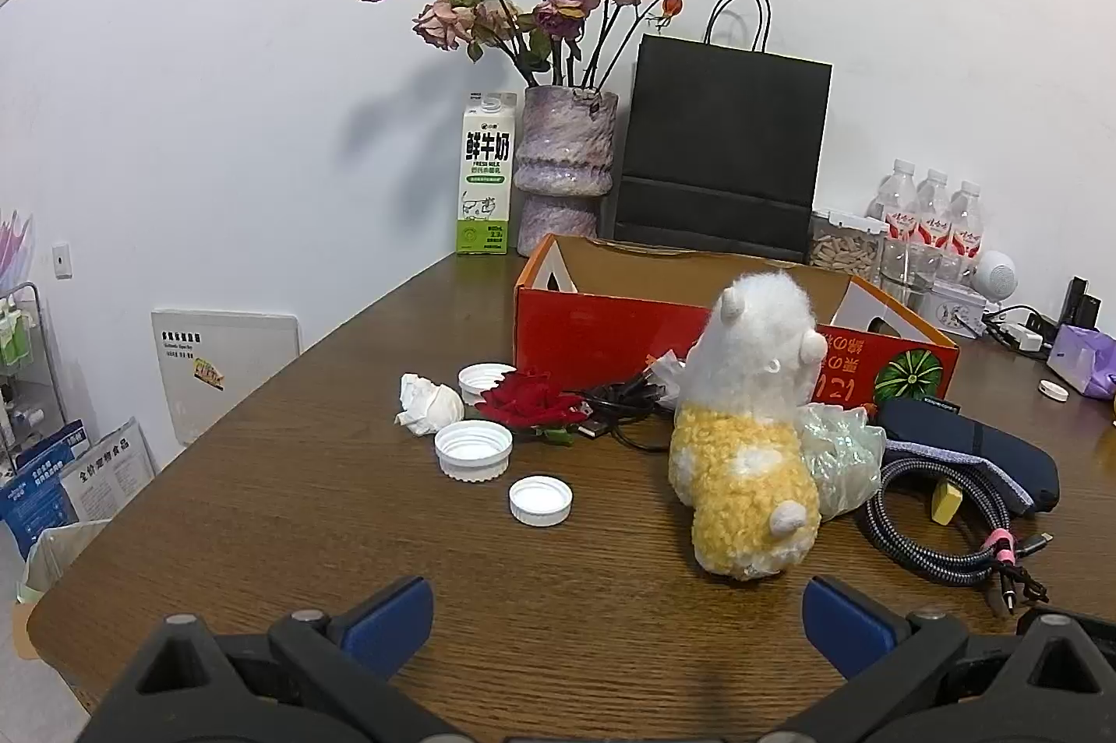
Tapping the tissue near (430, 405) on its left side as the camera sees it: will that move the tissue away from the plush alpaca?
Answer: No.
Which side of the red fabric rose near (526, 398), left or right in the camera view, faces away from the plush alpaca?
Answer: Left.
